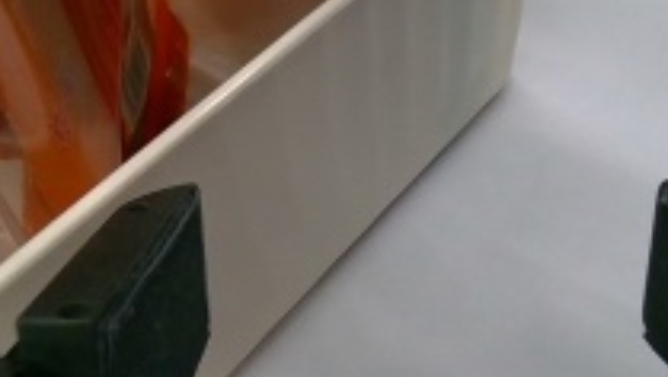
distance from the ribbed wall near 330,116 to the surface at 551,23?
Answer: 14.7cm.
If I drew a straight line from the surface at 522,113 to the surface at 11,142, how long would it be?
Answer: 17.1cm.
The ribbed wall near 330,116 — depth?
Answer: 15.4cm.
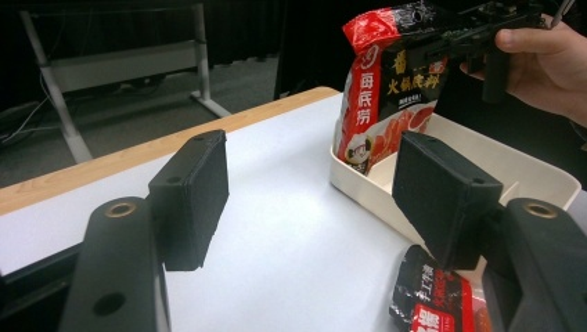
distance from the surface at 440,14 to the tray near 526,166?
Answer: 19.5cm.
If I drew a straight line from the bag near 386,89 to the surface at 82,116, how long would it be?
Answer: 190.3cm.
The bag near 386,89 — depth?
Answer: 33.8cm.
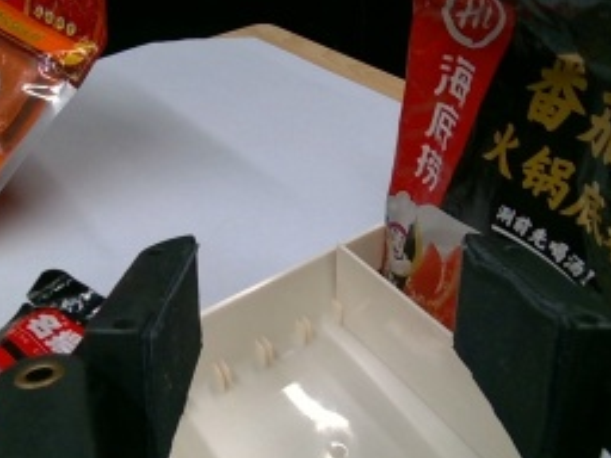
distance from the surface at 275,394 to the surface at 526,292?
Answer: 19.8cm.
If I drew a straight line from the surface at 378,385 to the cream plastic tray near 304,406, how long would it be?
Answer: 3.9cm.
The cream plastic tray near 304,406 — depth?
Answer: 25.2cm.
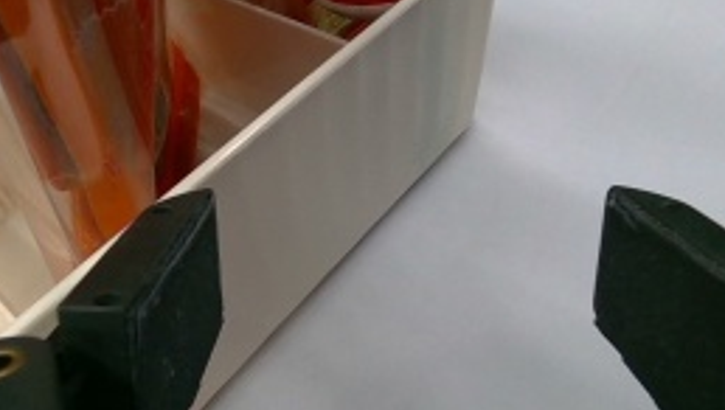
distance from the bin wall near 324,172 to the surface at 692,116?
Answer: 17.5cm.
If I drew a straight line from the surface at 198,130 to the surface at 248,259, how long would it be?
Answer: 11.9cm.
The surface at 577,290 — depth?
Answer: 20.6cm.
